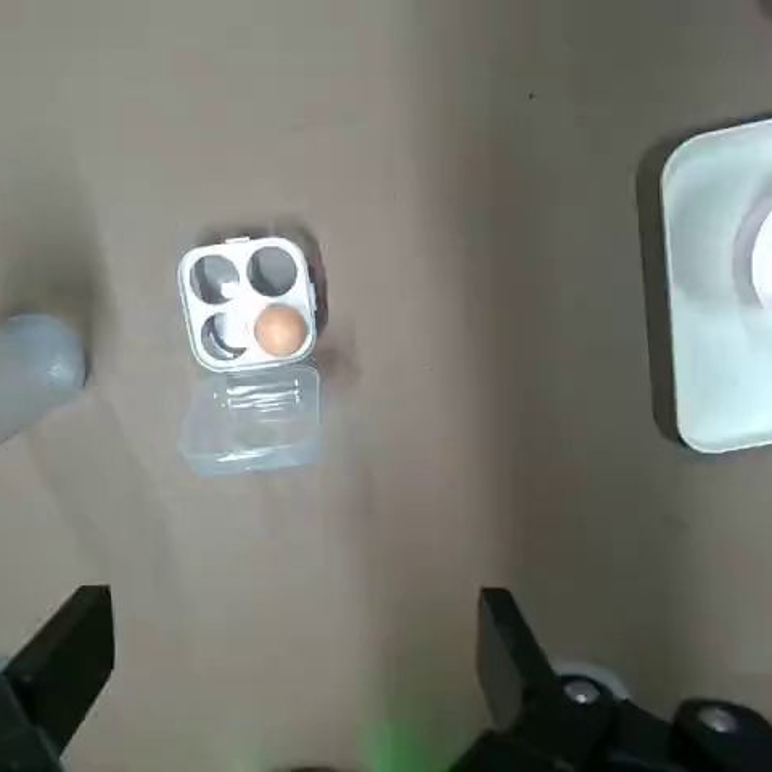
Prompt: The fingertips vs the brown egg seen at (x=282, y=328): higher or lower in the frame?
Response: lower

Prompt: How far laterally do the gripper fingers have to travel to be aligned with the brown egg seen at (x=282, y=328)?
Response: left by 3.6 centimetres

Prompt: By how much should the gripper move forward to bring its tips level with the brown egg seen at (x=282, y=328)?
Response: approx. 33.7 centimetres

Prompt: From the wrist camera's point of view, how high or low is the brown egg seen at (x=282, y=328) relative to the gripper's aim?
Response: up by 6.0 centimetres

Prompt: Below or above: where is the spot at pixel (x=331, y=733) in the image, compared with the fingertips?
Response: below

